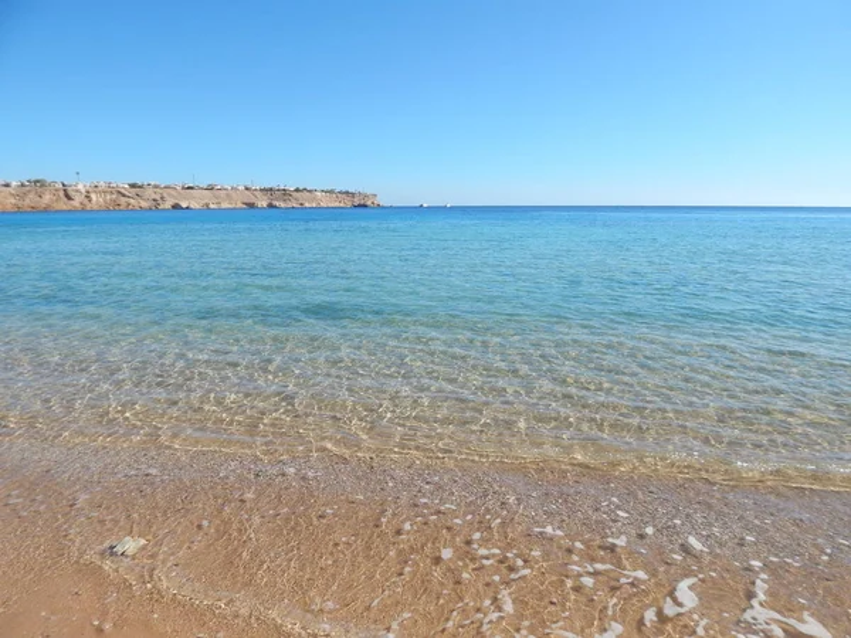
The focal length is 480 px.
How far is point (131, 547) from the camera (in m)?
4.539
